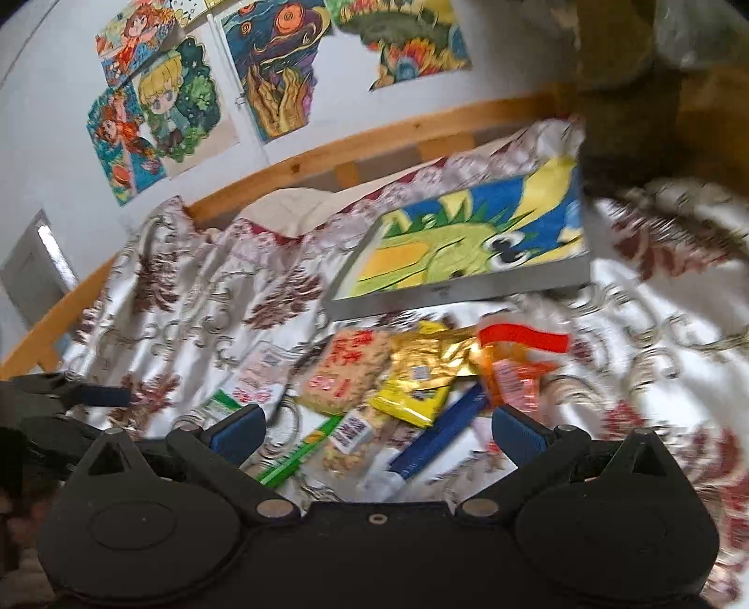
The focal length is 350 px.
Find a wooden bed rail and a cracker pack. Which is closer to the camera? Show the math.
Wooden bed rail: pixel (374, 139), depth ≈ 67.7 cm
Cracker pack: pixel (345, 369), depth ≈ 34.9 cm
Depths: 34.9 < 67.7
Answer: cracker pack
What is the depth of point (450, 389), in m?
0.297
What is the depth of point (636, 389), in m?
0.231
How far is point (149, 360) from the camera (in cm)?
49.9
